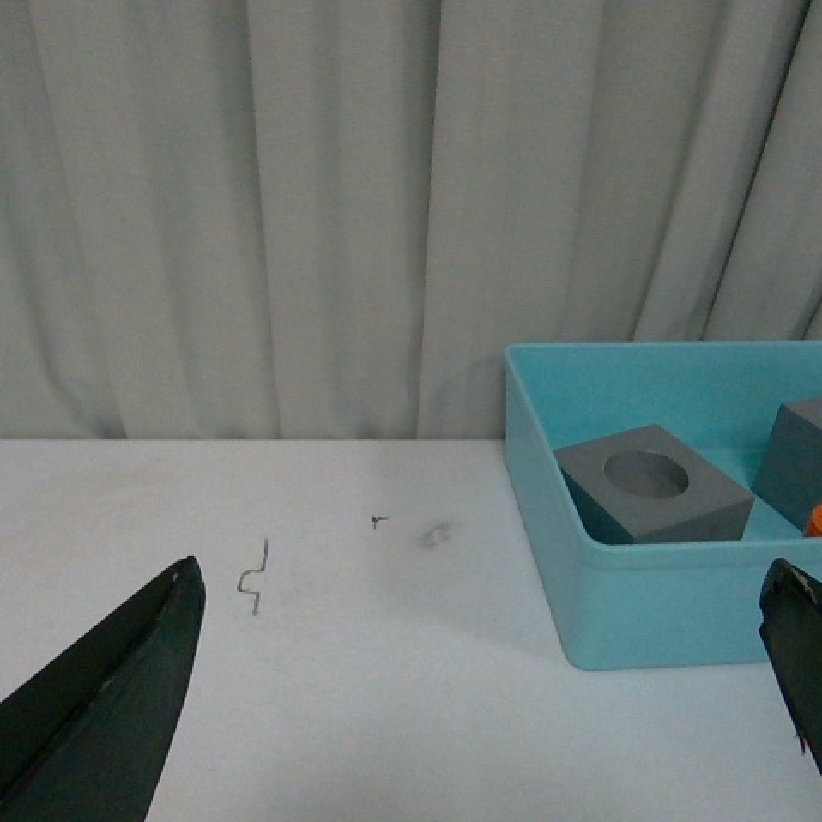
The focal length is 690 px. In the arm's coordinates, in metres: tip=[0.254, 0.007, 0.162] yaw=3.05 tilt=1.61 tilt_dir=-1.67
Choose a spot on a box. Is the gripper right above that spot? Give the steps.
Box: at (640, 604)
Where the gripper would land: below the image
Gap right in the image ≈ 0.124 m
Gap up in the image ≈ 0.197 m
Image right, in the arm's axes = (cos(yaw), sin(yaw)) = (cos(3.05), sin(3.05)) = (-0.996, 0.091)
Image up, in the arm's axes = (-sin(yaw), cos(yaw)) = (-0.091, -0.996)
Move = gap right × image right + gap up × image up = 0.124 × (-0.996, 0.091) + 0.197 × (-0.091, -0.996) = (-0.141, -0.185) m
New position = tip + move = (0.254, 0.007) + (-0.141, -0.185) = (0.113, -0.178) m
Length of the move = √((-0.141)² + (-0.185)²) = 0.233 m
Lined up (within 0.02 m)? 0.233 ≥ 0.02, so no
